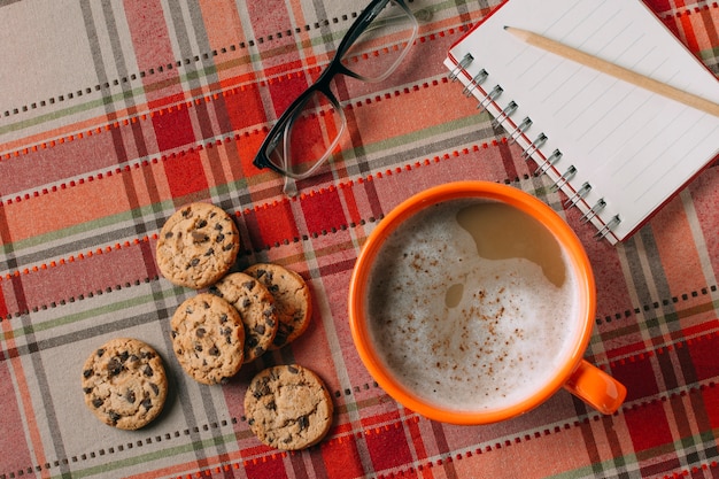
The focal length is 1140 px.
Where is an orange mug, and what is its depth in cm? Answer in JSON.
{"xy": [555, 368], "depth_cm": 53.5}
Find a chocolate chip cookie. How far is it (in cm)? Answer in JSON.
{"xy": [124, 384], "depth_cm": 59.2}
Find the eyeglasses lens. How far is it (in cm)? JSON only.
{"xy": [308, 136], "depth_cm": 59.7}
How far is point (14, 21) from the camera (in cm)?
60.8
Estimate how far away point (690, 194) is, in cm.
58.3
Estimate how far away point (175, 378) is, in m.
0.60
